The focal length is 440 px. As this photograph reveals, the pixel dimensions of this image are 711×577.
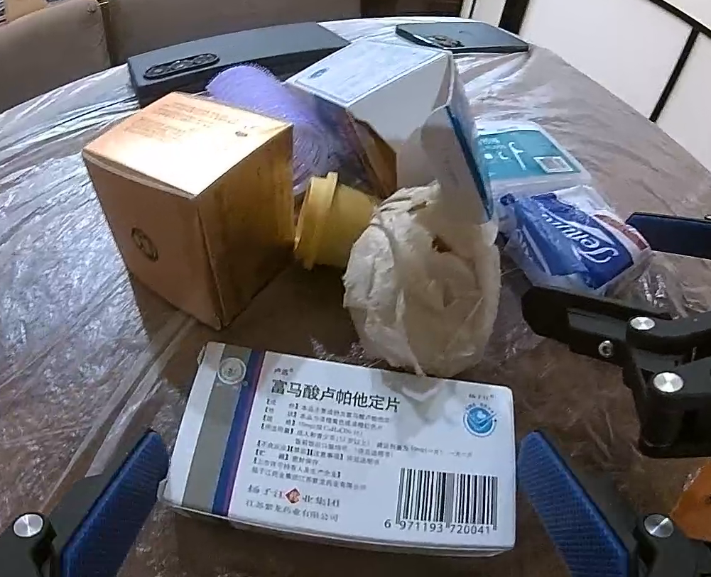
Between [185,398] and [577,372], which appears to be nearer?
[185,398]

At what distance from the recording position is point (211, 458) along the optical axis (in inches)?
4.07

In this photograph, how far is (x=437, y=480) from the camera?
0.348 ft

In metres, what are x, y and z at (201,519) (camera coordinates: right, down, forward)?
(-0.044, 0.065, 0.106)

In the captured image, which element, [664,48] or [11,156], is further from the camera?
[664,48]

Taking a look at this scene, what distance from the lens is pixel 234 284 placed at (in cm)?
13.9

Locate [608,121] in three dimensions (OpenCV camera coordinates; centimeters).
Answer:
(21.6, -14.6, 31.1)

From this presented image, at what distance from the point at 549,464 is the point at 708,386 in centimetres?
4.2

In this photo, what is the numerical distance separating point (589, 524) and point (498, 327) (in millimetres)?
99

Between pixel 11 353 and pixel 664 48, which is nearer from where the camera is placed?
pixel 11 353

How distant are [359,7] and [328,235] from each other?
5.553ft

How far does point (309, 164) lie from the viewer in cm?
16.3

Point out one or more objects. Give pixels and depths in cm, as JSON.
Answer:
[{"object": "white medicine box", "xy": [352, 465], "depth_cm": 10.7}, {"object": "gold carton", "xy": [189, 203], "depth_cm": 10.6}, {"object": "crumpled paper wad", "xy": [423, 295], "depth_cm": 12.0}]

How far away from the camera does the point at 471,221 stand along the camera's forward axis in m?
0.138

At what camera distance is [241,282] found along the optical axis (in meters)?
0.143

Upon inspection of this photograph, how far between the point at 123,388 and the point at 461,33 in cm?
42.5

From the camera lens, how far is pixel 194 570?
0.097 meters

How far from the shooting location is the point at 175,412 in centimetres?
12.6
